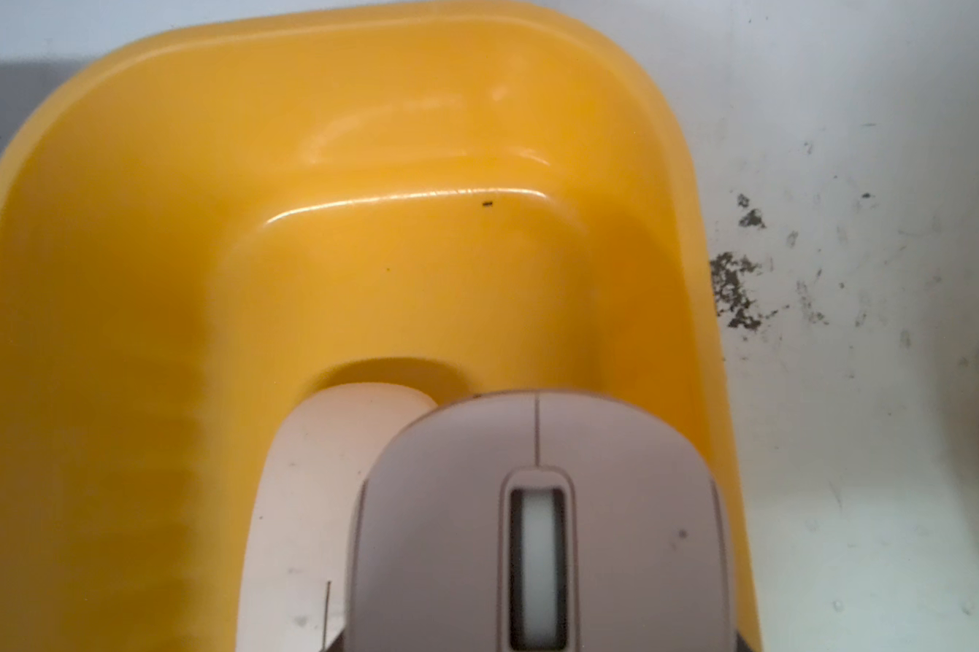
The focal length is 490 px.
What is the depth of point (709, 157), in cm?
18.1
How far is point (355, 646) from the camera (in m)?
0.069
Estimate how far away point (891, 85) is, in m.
0.184
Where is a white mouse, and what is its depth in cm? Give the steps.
Pixel: (540, 631)
Edges: (348, 589), (730, 589)
Apparent size = 730 - 348 = 382 px
Physical size ≈ 5.4 cm
Distance = focal length × physical size / apparent size = 490 × 5.4 / 382 = 6.9 cm
